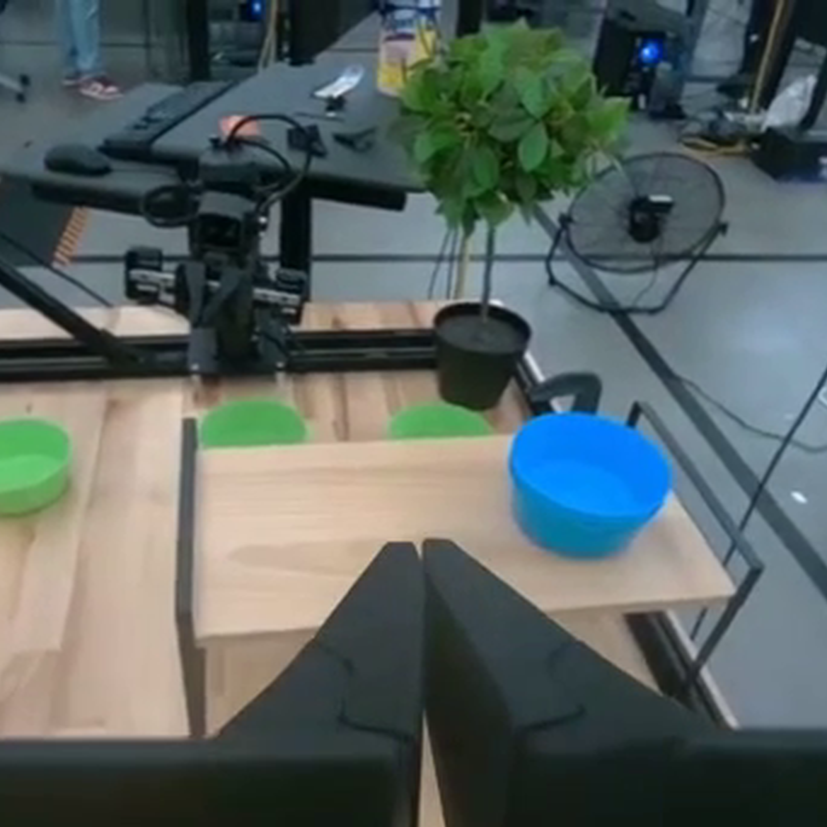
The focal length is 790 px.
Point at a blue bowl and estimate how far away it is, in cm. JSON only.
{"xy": [586, 467], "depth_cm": 64.0}
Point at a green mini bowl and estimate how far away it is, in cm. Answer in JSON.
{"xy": [252, 421], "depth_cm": 88.9}
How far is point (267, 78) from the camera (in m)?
1.66
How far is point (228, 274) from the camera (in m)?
0.77
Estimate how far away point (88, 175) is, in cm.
134.5
